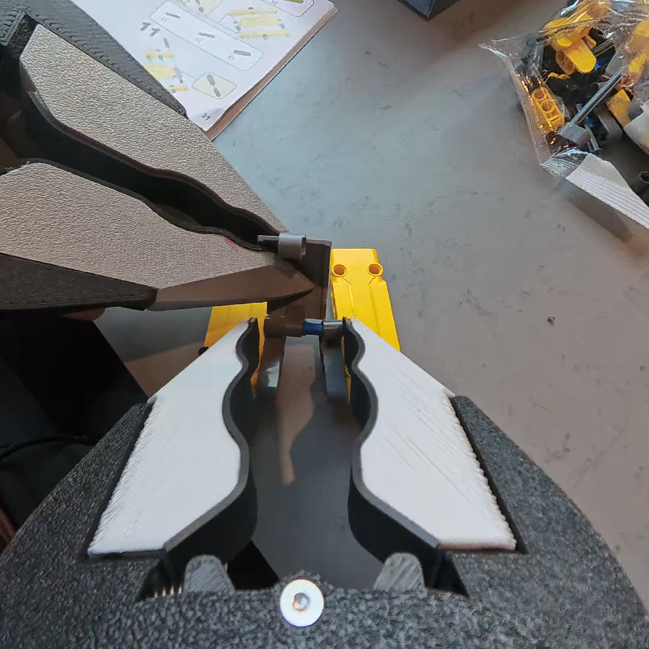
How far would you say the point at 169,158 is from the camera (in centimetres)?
11.2

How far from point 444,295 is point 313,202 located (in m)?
0.079

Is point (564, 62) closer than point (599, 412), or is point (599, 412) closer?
point (599, 412)

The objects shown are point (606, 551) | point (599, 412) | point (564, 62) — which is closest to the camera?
point (606, 551)

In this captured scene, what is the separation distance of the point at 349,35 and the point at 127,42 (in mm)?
129

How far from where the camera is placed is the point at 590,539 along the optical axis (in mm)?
63

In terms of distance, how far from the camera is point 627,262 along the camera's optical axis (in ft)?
0.645

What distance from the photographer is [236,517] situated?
2.59 inches

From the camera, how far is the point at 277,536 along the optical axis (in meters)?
0.137

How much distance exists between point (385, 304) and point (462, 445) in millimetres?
93

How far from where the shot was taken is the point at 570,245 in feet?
0.650

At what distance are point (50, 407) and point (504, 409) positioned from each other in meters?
0.312

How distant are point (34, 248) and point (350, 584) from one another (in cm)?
14.5

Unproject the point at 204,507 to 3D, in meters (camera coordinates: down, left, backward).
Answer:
(0.033, 0.022, -0.064)

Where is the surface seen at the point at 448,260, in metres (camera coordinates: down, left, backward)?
(-0.030, -0.059, -0.190)

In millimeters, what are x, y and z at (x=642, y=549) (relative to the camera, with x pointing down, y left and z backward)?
(88, -123, -145)

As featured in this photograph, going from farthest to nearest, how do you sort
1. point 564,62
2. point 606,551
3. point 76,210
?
point 564,62, point 76,210, point 606,551

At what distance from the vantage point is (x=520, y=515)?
0.066m

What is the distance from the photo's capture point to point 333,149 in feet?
0.695

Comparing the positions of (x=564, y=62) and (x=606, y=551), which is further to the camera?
(x=564, y=62)

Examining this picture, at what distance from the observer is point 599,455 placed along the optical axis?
15.8 centimetres

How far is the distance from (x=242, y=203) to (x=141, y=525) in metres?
0.097

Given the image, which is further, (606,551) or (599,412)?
(599,412)
